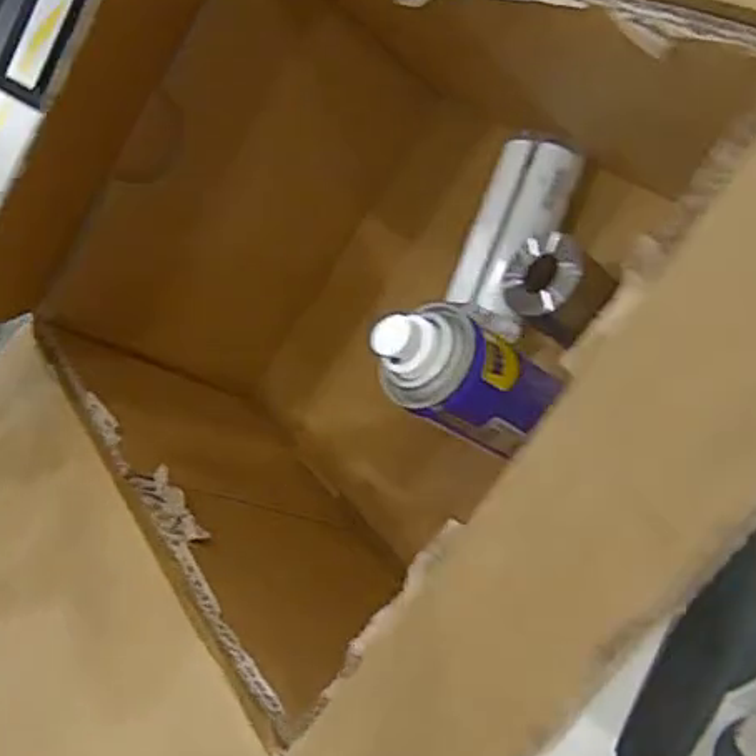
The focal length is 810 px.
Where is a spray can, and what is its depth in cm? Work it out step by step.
Pixel: (458, 375)
Endpoints: (423, 417), (489, 330)
Size in pixels = sqrt((489 - 423)^2 + (417 - 330)^2) = 109 px
True size: about 4.1 cm
Distance = focal length * true size / size in pixels = 810 * 4.1 / 109 = 30.5 cm
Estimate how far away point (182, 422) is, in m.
0.427
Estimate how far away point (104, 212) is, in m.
0.421
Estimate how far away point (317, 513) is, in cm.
41.2
